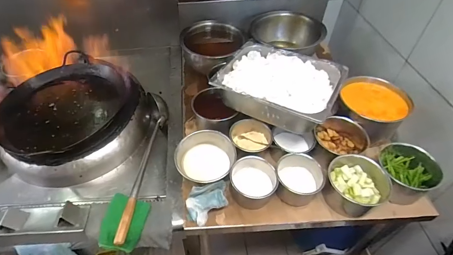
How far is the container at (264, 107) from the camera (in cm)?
81.7
